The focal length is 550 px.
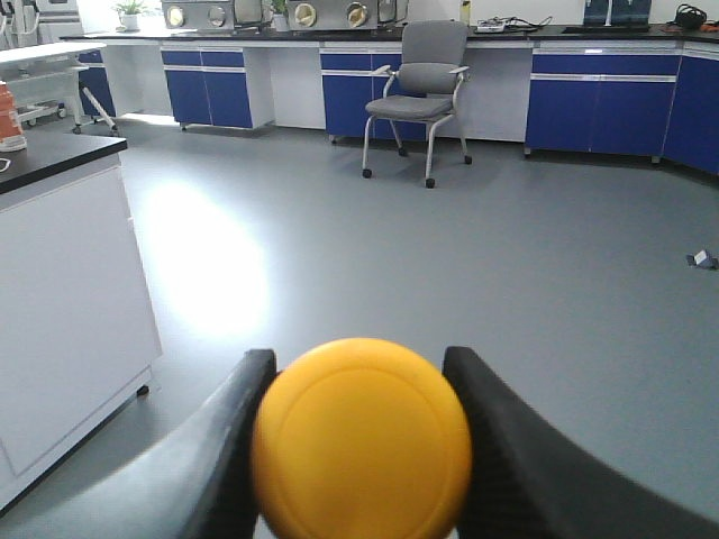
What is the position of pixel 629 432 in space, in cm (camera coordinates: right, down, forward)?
(72.4, 48.9, 150.6)

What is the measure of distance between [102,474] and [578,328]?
1.53m

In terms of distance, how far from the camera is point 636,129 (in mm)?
3373

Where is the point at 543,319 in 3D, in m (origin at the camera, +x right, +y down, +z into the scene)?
(0.657, 0.245, 1.998)

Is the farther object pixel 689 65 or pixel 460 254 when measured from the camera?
pixel 689 65

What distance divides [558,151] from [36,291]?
10.932ft

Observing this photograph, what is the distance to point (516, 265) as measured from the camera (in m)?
2.36

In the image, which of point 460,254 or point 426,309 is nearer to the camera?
point 426,309

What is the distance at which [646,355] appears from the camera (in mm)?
1793

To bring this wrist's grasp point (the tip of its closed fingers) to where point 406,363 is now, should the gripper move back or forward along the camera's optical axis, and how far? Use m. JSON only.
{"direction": "back", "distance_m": 0.024}

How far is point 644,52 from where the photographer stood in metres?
3.18

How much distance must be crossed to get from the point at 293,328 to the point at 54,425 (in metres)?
0.81

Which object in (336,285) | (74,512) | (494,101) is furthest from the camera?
(494,101)

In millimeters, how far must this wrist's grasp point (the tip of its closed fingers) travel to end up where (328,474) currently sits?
34

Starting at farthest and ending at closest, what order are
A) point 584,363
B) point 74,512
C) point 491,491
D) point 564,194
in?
point 564,194 → point 584,363 → point 491,491 → point 74,512

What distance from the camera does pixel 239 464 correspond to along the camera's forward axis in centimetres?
8.7

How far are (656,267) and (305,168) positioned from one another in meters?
2.23

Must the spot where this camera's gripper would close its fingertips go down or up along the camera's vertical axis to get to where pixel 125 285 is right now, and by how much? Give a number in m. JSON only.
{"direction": "down", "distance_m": 0.069}

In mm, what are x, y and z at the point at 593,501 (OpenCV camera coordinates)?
(27, 29, 66)

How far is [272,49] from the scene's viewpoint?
4.41m

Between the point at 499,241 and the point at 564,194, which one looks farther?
the point at 564,194

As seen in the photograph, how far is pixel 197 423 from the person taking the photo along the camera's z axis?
0.283 feet

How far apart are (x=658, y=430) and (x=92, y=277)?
1.56 m

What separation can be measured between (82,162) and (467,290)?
1.43 meters

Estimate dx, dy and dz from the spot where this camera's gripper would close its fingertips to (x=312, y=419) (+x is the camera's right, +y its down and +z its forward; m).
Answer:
(-0.008, -0.003, -0.030)

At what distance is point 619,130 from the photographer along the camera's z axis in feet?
11.20

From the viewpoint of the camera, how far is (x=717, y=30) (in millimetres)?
3174
